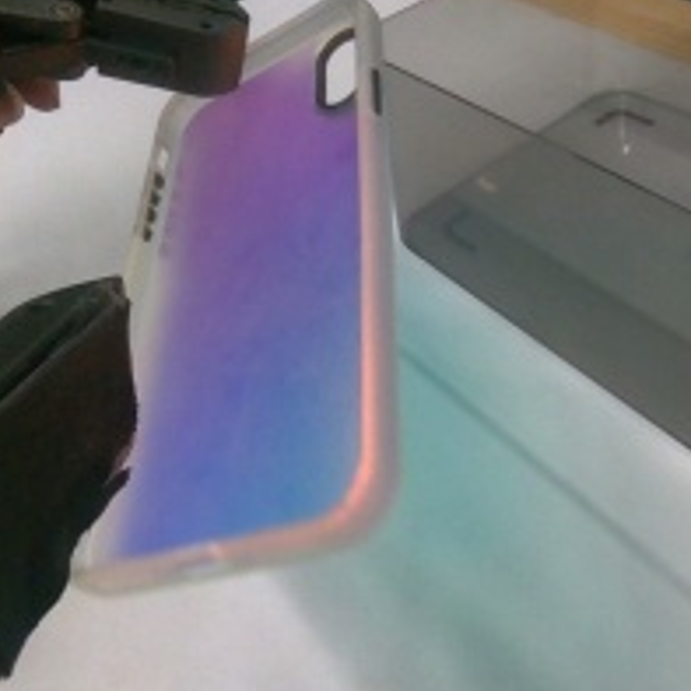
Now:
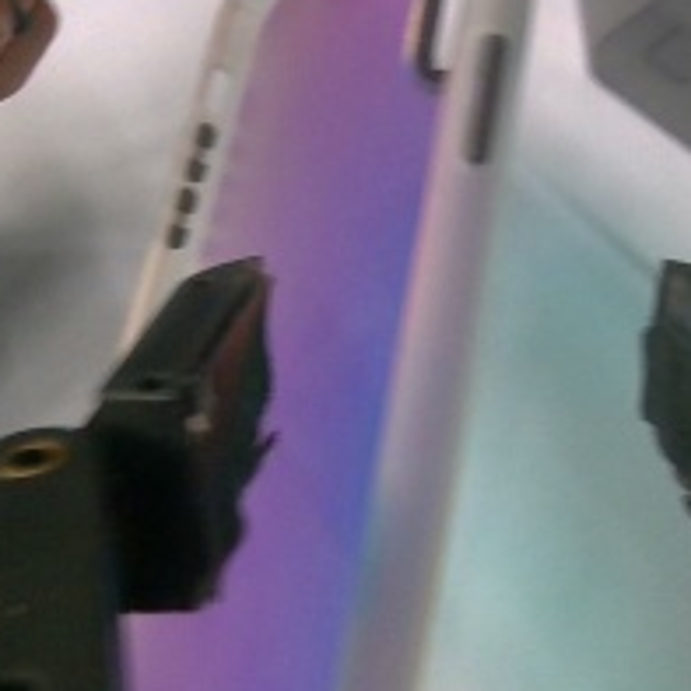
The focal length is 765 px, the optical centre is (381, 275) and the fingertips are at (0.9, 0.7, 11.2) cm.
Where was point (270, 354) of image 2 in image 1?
[135, 385]
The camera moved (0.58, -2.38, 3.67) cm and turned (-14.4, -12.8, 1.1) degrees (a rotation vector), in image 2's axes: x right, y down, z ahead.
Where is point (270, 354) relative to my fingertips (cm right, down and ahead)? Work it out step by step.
In image 1: (135, 385)
Lens distortion: small
Corrected for the turn = (135, 385) rotated by (14.4, 12.8, -1.1) degrees = (315, 193)
Parallax in y = 193 - 354 = -161 px
Pixels from centre = 193 - 275 = -82 px
Depth = (focal length × move down - pixels from centre × move ahead) / parallax = (765 × (-2.38) - (-82) × 3.67) / (-161) = (-1820.7 - (-300.94)) / (-161) = -1519.76 / (-161) = 9.4 cm
Right of the camera = (x - centre x) × depth / focal length = (270 - 381) × 9.4 / 765 = -1.4 cm
Down from the camera = (y - centre y) × depth / focal length = (354 - 275) × 9.4 / 765 = 1.0 cm
From the fingertips = (right, down, depth) - fingertips = (-1.4, 1.0, 9.4) - (0.9, 0.7, 11.2) = (-2.3, 0.3, -1.8) cm
Between the fingers? maybe
